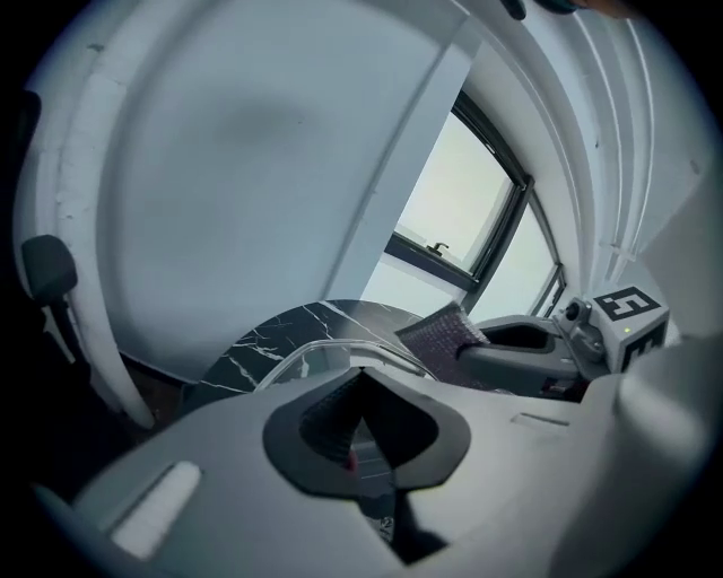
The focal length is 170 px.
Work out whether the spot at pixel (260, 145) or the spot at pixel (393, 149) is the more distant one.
The spot at pixel (393, 149).
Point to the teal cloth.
Teal cloth not found.
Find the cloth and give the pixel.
(443, 335)
